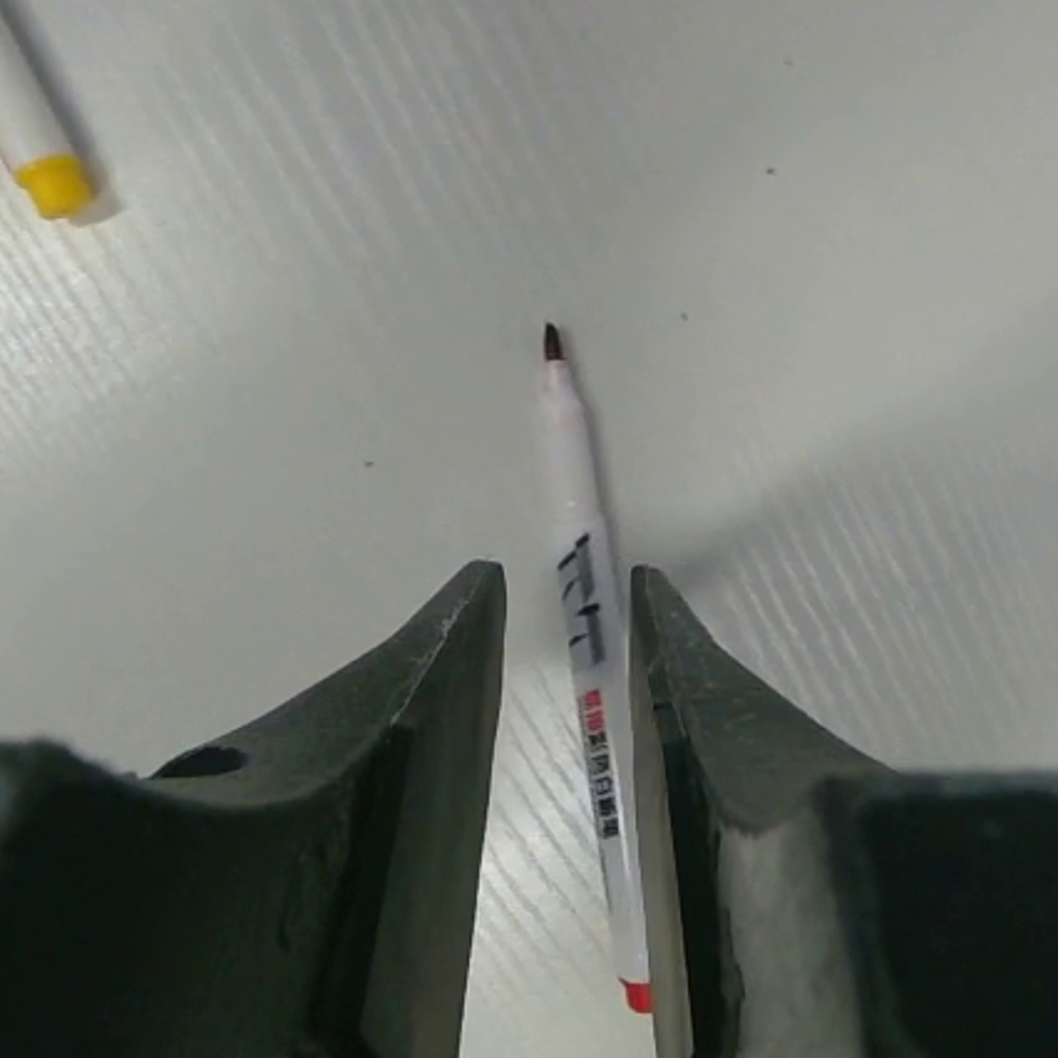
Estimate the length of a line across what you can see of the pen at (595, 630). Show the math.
Actual span ≈ 13.8 cm
Opposite edges: (551, 323), (651, 1009)
Span in the image = √((651 - 551)² + (1009 - 323)²) = 693 px
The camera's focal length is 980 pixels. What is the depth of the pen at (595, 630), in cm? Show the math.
Distance from the camera = focal length · actual span / span in the image = 980 · 13.8 / 693 = 19.5 cm
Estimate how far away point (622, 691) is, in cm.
18.5
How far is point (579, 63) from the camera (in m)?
0.17
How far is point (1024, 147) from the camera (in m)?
0.19
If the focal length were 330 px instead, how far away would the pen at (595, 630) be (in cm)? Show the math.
Distance from the camera = focal length · actual span / span in the image = 330 · 13.8 / 693 = 6.6 cm
